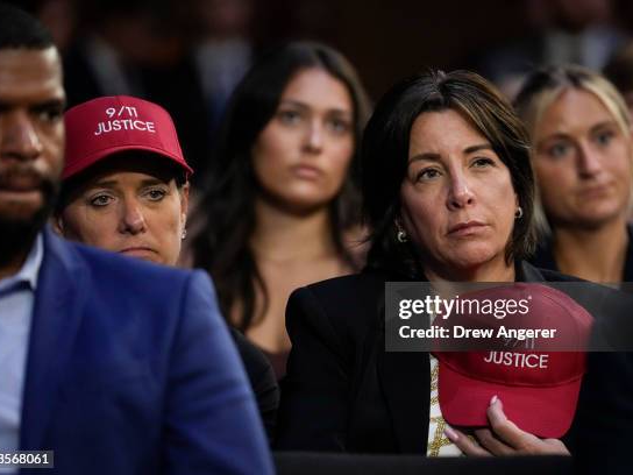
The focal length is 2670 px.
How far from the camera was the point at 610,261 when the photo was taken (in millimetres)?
8186

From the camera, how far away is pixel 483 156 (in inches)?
262

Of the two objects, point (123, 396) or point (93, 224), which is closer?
point (123, 396)

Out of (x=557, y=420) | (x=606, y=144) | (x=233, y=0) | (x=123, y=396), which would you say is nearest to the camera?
(x=123, y=396)

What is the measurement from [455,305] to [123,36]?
22.6 ft

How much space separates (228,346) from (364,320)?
1.85m

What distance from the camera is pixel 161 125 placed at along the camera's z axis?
661 centimetres

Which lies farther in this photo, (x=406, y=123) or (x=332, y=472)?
(x=406, y=123)

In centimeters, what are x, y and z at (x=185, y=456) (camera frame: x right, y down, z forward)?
(-22, 37, 446)

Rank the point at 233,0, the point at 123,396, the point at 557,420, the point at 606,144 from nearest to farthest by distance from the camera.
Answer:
1. the point at 123,396
2. the point at 557,420
3. the point at 606,144
4. the point at 233,0

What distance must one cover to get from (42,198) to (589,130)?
4211mm

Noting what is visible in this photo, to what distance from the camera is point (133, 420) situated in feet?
14.6

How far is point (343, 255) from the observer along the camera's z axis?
8937mm

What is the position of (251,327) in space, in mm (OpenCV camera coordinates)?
(-205, 286, 8477)

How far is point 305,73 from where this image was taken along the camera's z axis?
916 cm

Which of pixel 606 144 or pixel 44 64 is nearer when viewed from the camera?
pixel 44 64

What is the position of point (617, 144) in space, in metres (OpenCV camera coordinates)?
(0.95, -0.29, 8.42)

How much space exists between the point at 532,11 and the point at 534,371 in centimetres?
723

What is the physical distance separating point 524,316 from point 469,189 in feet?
1.20

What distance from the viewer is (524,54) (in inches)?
510

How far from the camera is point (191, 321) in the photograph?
4.59 metres

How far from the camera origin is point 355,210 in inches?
361

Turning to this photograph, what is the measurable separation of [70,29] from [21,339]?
820 cm
